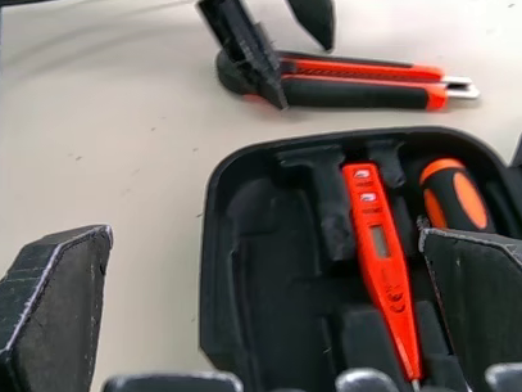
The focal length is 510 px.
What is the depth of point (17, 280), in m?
0.068
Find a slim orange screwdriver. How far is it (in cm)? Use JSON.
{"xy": [380, 258], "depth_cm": 21.8}
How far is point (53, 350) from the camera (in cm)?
6.8
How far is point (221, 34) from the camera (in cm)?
28.5
